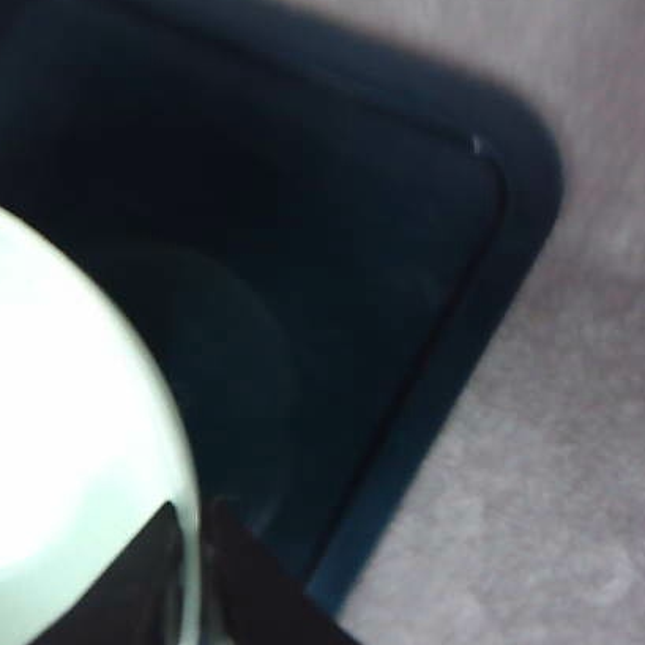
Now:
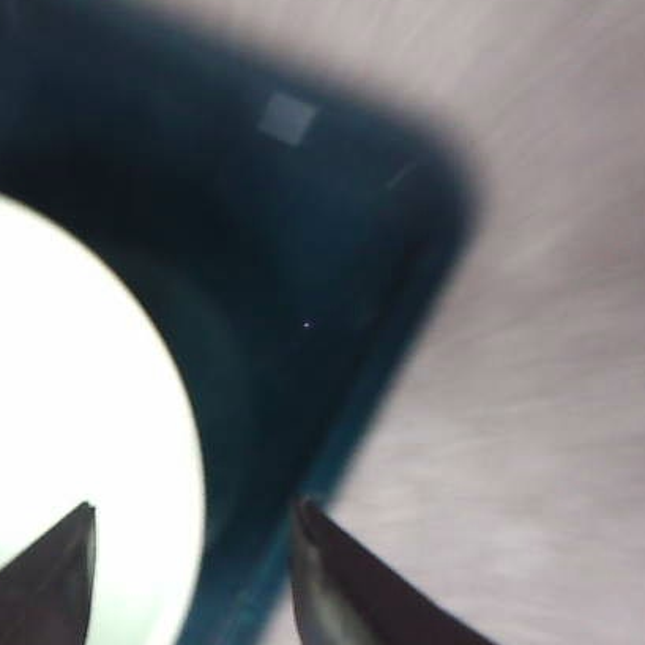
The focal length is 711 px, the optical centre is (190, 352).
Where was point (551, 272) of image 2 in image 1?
[644, 260]
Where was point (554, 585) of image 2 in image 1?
[643, 613]
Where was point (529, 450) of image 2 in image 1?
[616, 460]
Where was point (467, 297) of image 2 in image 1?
[547, 288]
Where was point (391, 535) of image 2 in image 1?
[458, 552]
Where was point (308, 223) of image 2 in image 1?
[367, 207]
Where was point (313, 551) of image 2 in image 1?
on the gripper
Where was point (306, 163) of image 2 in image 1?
[366, 141]
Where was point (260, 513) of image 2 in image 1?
[312, 523]
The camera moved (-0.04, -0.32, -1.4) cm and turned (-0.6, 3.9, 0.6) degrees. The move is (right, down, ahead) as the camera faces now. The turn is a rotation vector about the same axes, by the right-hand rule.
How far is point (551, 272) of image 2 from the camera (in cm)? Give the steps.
Same point in image 1: (644, 260)
Lens distortion: small
Corrected for the turn = (644, 260) rotated by (0.6, -3.9, -0.6) degrees = (578, 252)
Shift in x = 578 - 551 = 27 px
Pixels from centre = 578 - 190 = 388 px
Depth = (focal length × move right - pixels from centre × move ahead) / shift = (711 × (-0.04) - 388 × (-1.4)) / 27 = (-28.44 - (-543.2)) / 27 = 514.76 / 27 = 19.1 cm
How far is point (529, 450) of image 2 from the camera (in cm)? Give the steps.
Same point in image 1: (616, 460)
Lens distortion: small
Corrected for the turn = (616, 460) rotated by (0.6, -3.9, -0.6) degrees = (553, 444)
Shift in x = 553 - 529 = 24 px
Pixels from centre = 553 - 190 = 363 px
Depth = (focal length × move right - pixels from centre × move ahead) / shift = (711 × (-0.04) - 363 × (-1.4)) / 24 = (-28.44 - (-508.2)) / 24 = 479.76 / 24 = 20.0 cm
